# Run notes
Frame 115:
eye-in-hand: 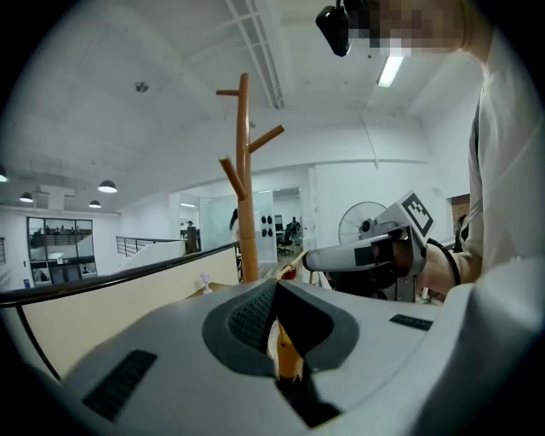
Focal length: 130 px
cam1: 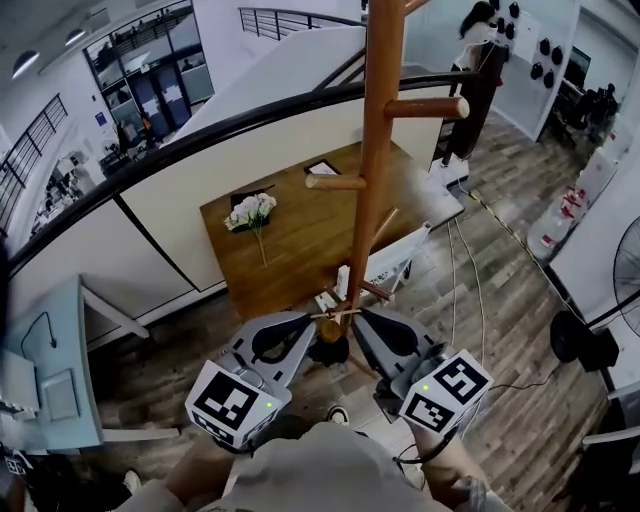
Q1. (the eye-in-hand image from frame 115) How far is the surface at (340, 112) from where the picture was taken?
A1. The scene depth at the surface at (340, 112) is 1.81 m.

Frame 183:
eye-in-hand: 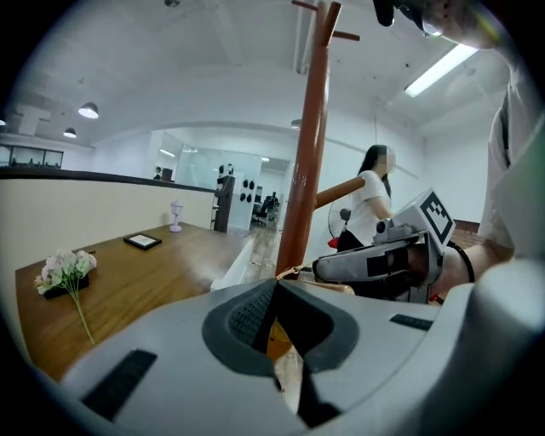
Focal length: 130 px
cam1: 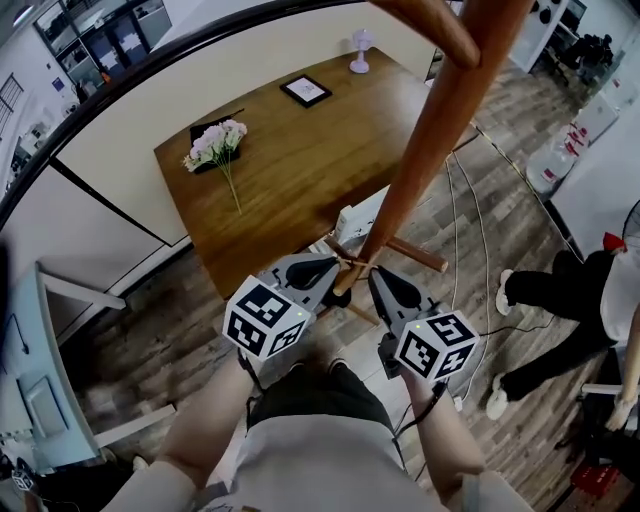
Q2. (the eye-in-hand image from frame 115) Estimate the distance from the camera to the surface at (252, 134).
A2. In camera coordinates, the surface at (252, 134) has a depth of 2.16 m.

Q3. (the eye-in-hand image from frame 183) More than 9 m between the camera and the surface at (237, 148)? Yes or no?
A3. no

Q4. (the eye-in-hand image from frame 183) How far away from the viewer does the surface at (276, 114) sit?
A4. Looking through the camera, the surface at (276, 114) is about 1.72 m away.

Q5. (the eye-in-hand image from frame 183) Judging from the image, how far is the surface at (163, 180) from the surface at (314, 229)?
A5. The distance of the surface at (163, 180) from the surface at (314, 229) is about 2.89 m.

